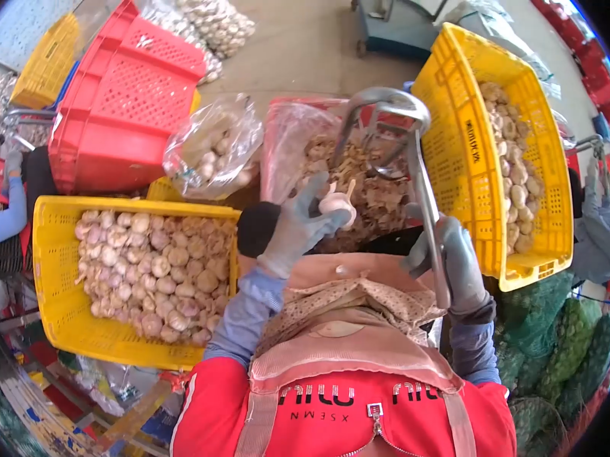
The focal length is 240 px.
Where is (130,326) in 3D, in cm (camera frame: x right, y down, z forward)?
(-51.0, 29.5, 50.5)

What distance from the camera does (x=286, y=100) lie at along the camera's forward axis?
0.581 metres

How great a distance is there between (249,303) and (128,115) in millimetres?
422

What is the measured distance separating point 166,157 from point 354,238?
0.556m

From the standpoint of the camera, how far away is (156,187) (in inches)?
23.87

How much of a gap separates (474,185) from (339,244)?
16.74 inches

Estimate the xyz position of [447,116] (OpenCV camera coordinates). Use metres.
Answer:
(0.345, -0.265, 0.438)

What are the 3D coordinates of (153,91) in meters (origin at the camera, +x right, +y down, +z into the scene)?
(-0.344, -0.319, 0.388)

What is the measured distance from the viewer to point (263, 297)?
0.333 metres

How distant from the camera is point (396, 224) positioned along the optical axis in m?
0.649

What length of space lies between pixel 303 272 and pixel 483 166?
1.389 ft

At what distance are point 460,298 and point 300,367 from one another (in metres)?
0.229

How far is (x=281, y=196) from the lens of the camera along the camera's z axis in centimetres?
64.0

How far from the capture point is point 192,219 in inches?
23.13

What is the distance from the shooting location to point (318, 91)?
920mm

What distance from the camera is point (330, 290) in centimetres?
42.5

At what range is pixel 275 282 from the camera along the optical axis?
14.01 inches
